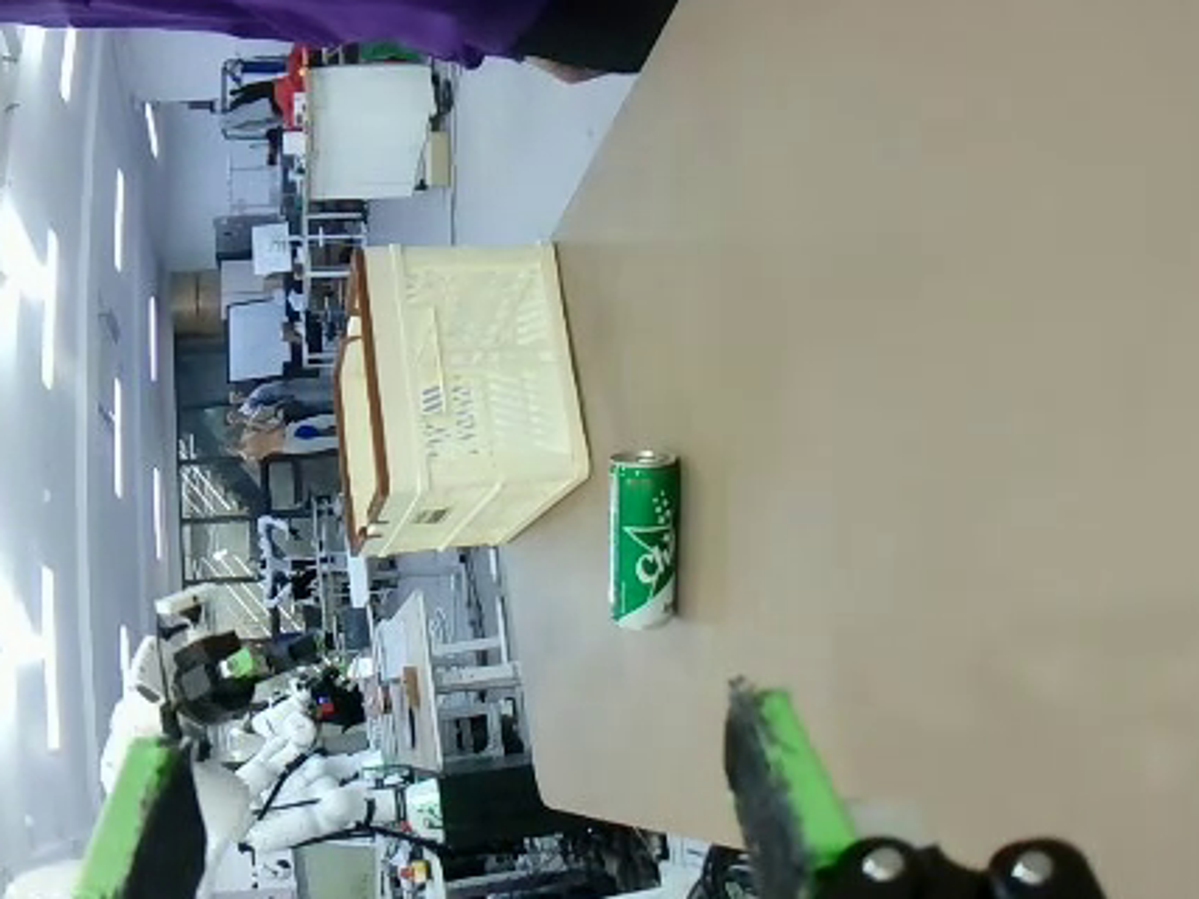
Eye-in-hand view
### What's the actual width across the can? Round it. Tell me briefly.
Somewhere near 2 inches.

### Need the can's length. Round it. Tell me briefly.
Roughly 6 inches.

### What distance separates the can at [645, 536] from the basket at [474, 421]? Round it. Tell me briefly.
Best guess: 10 inches.

